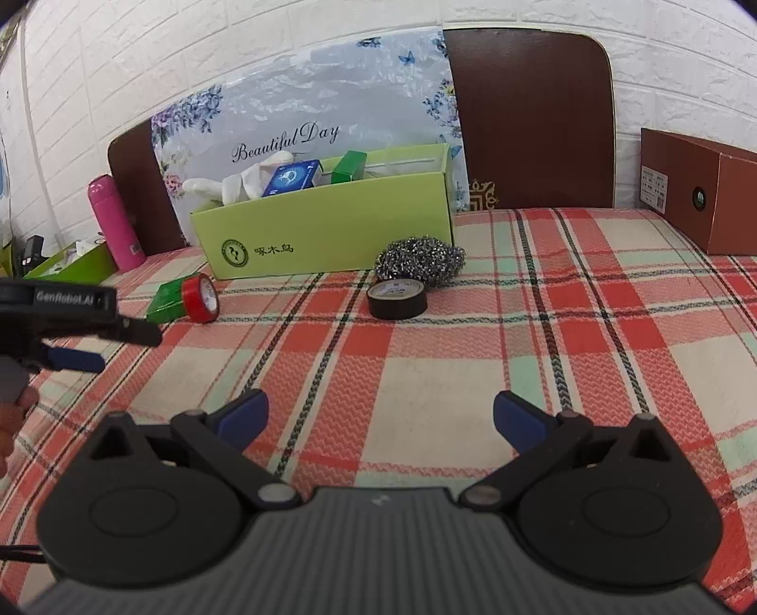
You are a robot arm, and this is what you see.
How must the lime green box @ x=335, y=227 translate in the camera frame (left/right, up/down, forward/back) to arrive where the black tape roll @ x=392, y=300 is?
Answer: right 51 mm, down 69 mm, back 58 mm
Is the black tape roll @ x=392, y=300 narrow enough for a parallel gripper with a 95 mm stroke? Answer yes or no.
Answer: yes
